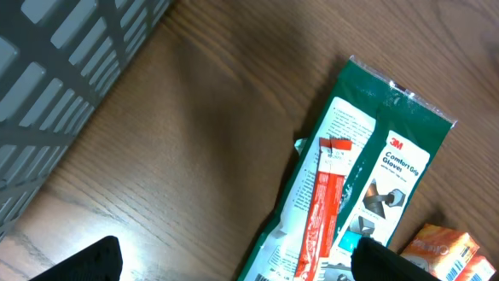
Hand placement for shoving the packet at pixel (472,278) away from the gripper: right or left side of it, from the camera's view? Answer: left
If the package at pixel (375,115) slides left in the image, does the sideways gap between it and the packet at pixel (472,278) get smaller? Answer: no
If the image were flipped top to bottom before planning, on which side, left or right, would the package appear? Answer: right
